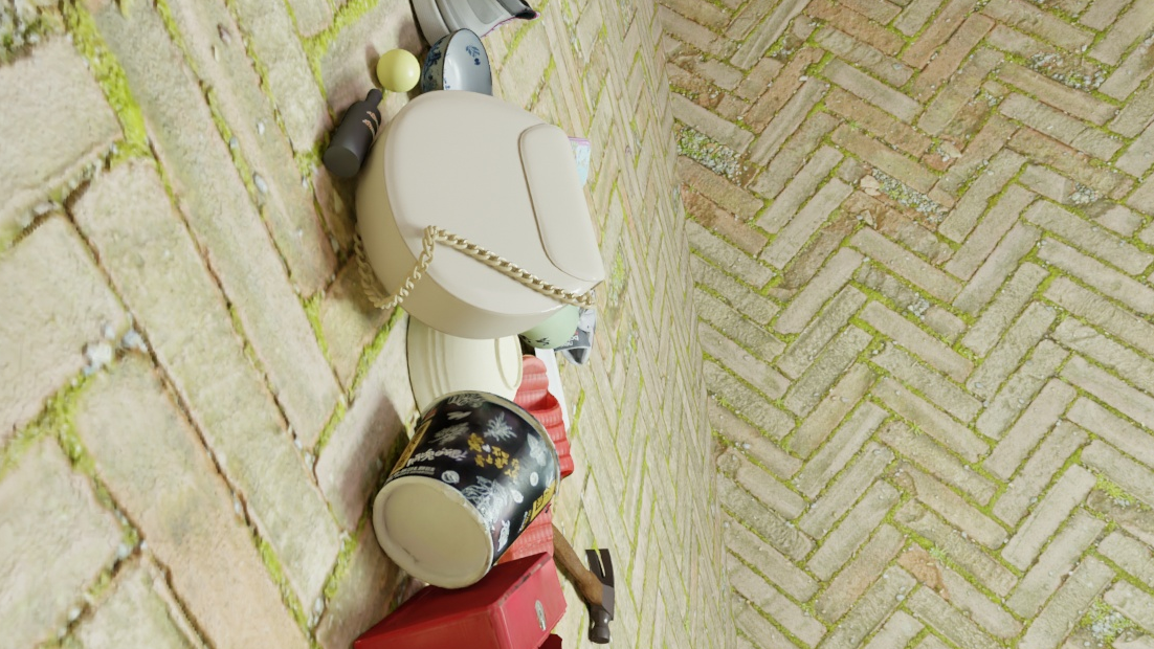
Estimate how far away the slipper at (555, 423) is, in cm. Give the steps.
Edges: (543, 358), (523, 557)
Real size across the view ~ 21.4 cm
Size in pixels = sqrt((543 - 523)**2 + (557 - 358)**2) = 200 px
Focal length ~ 960 px
Depth = focal length * real size / size in pixels = 960 * 21.4 / 200 = 102.7 cm
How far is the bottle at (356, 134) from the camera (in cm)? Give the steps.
Edges: (375, 88), (335, 177)
Real size across the view ~ 8.3 cm
Size in pixels = sqrt((375 - 335)**2 + (177 - 88)**2) = 98 px
Depth = focal length * real size / size in pixels = 960 * 8.3 / 98 = 81.3 cm
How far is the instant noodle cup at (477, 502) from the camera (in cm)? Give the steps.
Edges: (526, 411), (392, 561)
Real size across the view ~ 16.4 cm
Size in pixels = sqrt((526 - 392)**2 + (561 - 411)**2) = 201 px
Depth = focal length * real size / size in pixels = 960 * 16.4 / 201 = 78.3 cm
